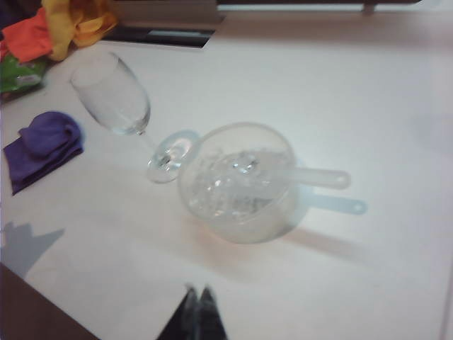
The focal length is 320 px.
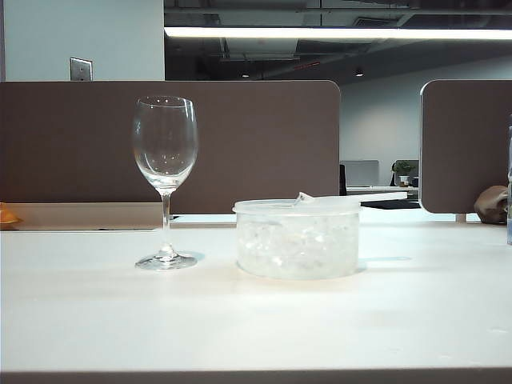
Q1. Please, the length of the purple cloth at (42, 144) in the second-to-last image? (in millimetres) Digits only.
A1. 161

